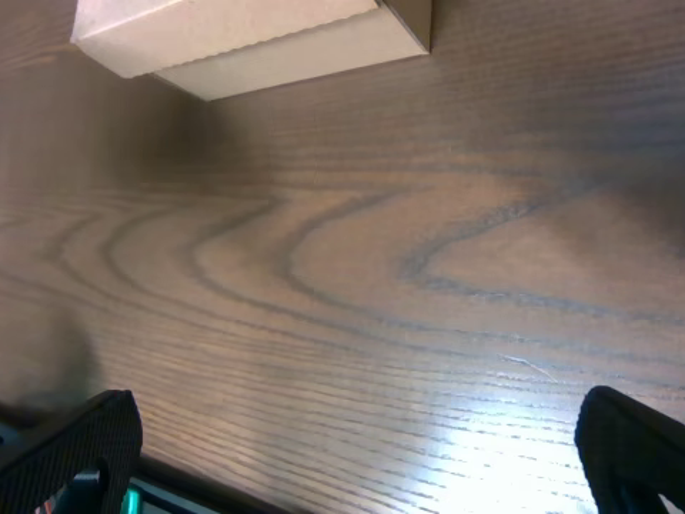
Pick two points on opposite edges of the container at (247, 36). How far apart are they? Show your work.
True span ≈ 21.3 cm
Opposite edges: (80, 49), (428, 49)
Apparent span = 428 − 80 = 348 px
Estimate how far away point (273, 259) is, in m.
0.319
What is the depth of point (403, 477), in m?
0.256
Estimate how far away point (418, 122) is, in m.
0.272
